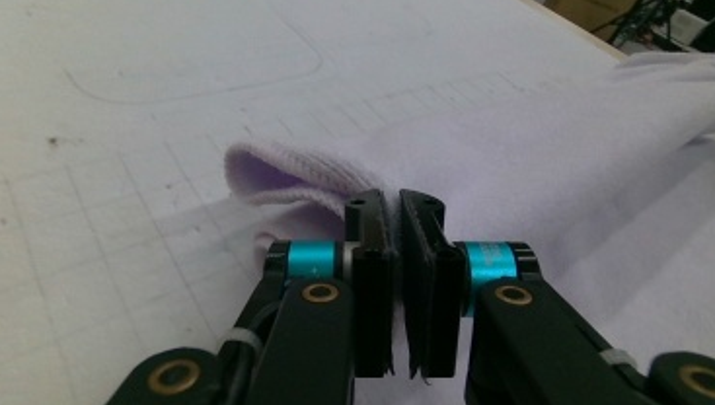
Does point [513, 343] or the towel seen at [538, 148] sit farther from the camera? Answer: My answer is the towel seen at [538, 148].
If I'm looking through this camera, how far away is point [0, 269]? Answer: Roughly 129 millimetres from the viewpoint.
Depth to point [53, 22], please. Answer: Estimated at 226 millimetres.
